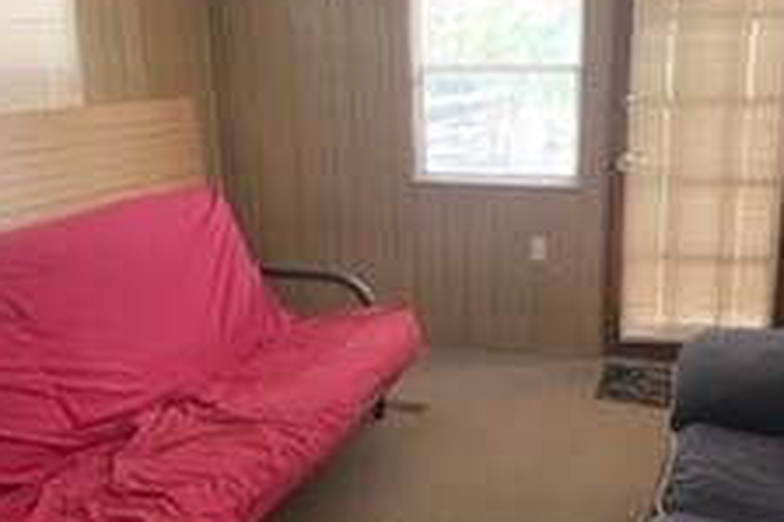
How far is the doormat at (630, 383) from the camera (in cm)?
393.2
